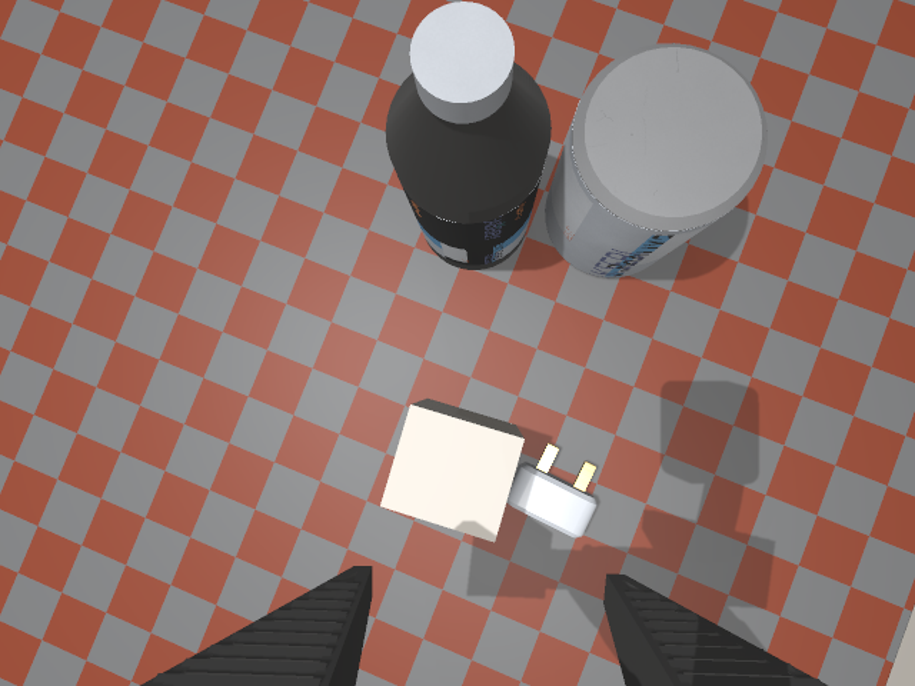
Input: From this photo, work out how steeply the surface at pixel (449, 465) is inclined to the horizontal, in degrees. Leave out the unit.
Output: 0
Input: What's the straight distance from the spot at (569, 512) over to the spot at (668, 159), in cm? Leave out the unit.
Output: 17.9
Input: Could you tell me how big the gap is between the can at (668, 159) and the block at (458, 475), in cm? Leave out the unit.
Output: 9.4
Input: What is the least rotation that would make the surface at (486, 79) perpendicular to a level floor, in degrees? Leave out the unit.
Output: 90
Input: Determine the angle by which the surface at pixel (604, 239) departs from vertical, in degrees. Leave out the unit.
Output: 0
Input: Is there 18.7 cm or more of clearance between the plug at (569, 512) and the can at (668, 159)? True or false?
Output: False.
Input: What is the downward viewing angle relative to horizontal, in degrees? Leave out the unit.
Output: 85
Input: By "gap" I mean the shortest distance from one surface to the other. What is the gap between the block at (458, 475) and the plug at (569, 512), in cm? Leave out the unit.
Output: 0.4
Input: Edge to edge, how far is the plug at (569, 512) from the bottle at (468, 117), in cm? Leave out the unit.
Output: 10.4
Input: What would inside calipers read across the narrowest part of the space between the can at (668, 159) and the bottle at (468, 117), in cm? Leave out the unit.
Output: 0.9
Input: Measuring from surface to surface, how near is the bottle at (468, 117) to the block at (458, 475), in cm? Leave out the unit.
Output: 7.7
